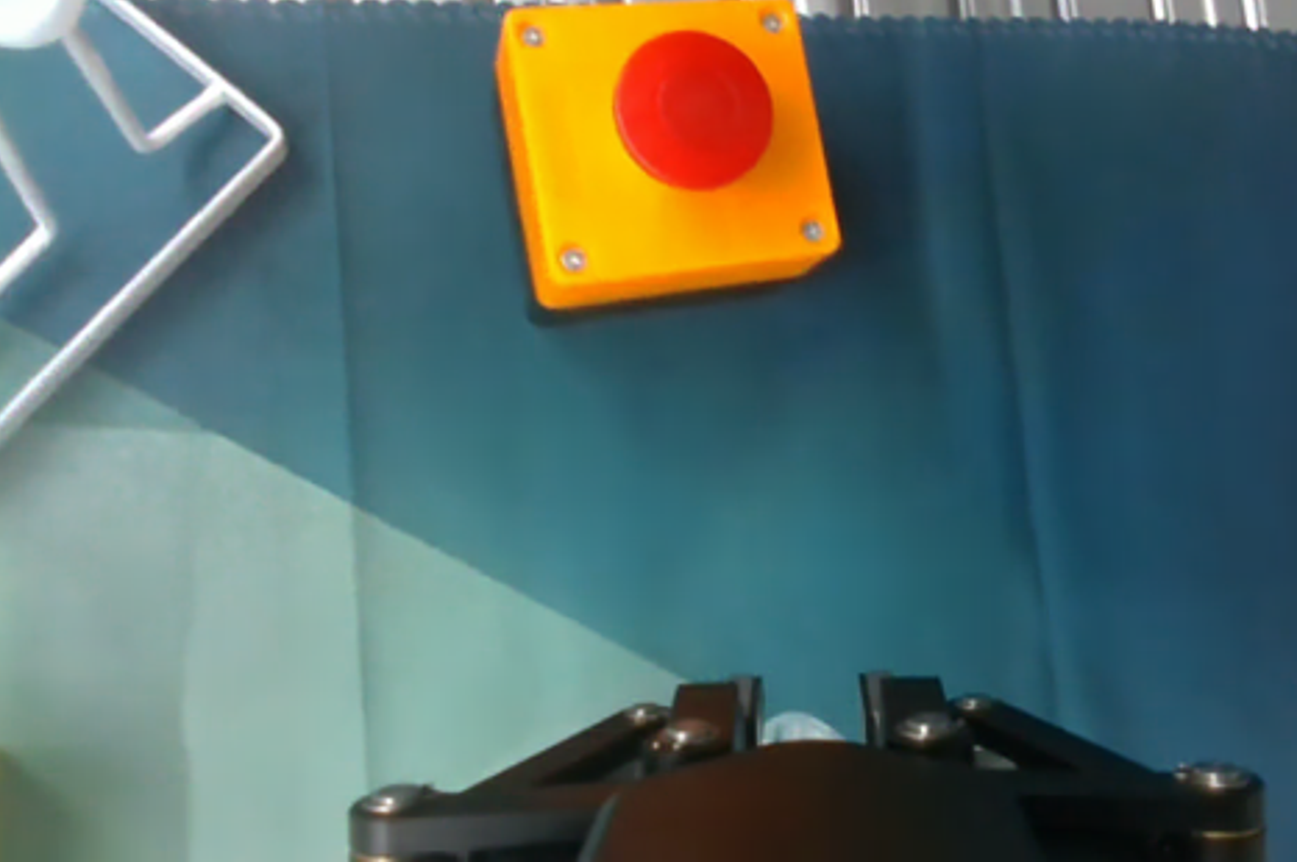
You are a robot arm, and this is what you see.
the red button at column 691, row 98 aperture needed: 1.5 inches
